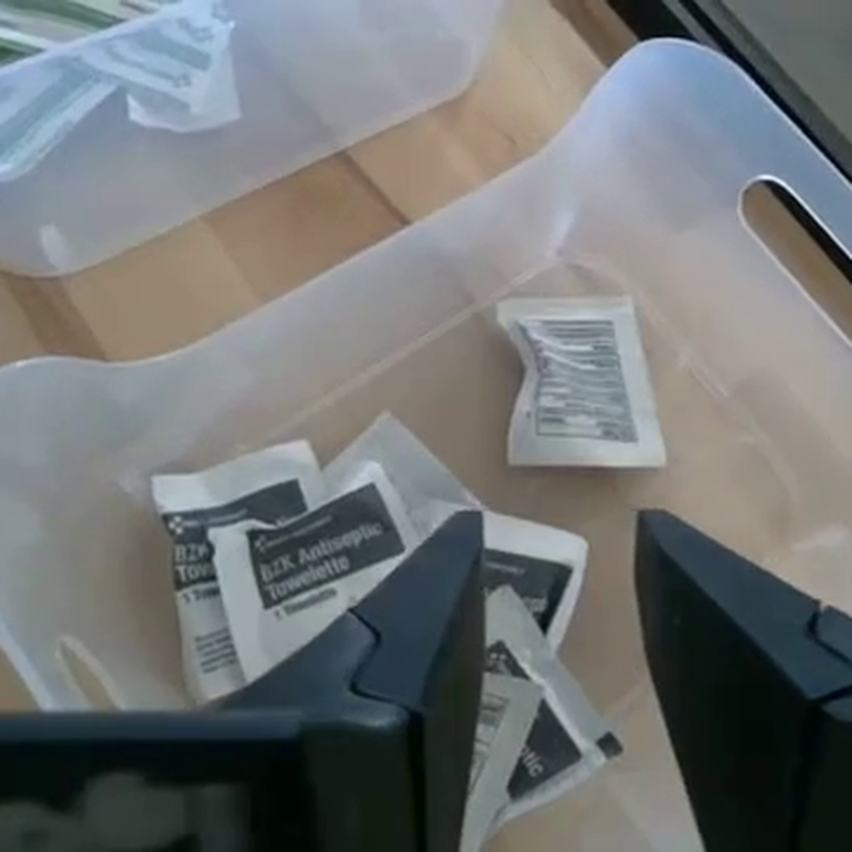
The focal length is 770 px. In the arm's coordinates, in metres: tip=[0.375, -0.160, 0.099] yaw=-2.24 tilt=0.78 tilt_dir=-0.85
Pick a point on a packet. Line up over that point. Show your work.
Packet: at (573, 379)
Where the gripper would land: (473, 644)
Error right in the picture ≈ 0.027 m
Error up in the picture ≈ 0.076 m
Picture right, in the arm's axes = (cos(yaw), sin(yaw)) = (cos(-2.24), sin(-2.24)) = (-0.620, -0.784)
Picture up, in the arm's axes = (-sin(yaw), cos(yaw)) = (0.784, -0.620)
Move = error right * picture right + error up * picture up = 0.027 * (-0.620, -0.784) + 0.076 * (0.784, -0.620) = (0.043, -0.068) m
Goal = tip + move = (0.375, -0.160) + (0.043, -0.068) = (0.418, -0.228) m
Distance to move = sqrt(0.043^2 + (-0.068)^2) = 0.080 m
Already lined up (within 0.02 m)? 0.080 >= 0.02, so no
